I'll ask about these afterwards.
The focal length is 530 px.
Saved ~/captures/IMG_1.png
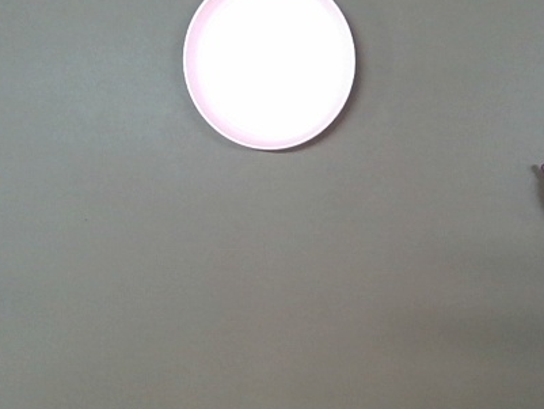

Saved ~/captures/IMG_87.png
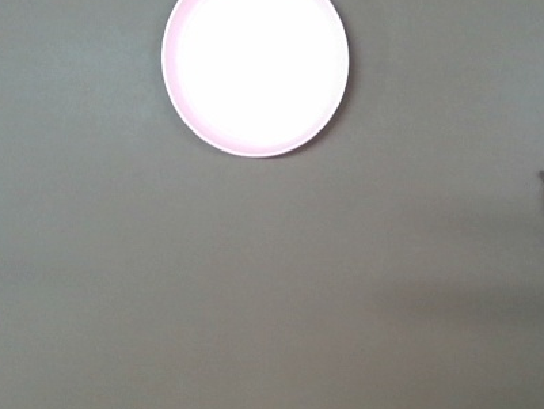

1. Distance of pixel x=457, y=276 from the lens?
approximately 59.1 cm
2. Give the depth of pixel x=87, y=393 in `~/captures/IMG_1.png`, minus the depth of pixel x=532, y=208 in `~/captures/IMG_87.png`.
14.3 cm
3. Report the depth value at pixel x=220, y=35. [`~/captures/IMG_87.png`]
approximately 59.2 cm
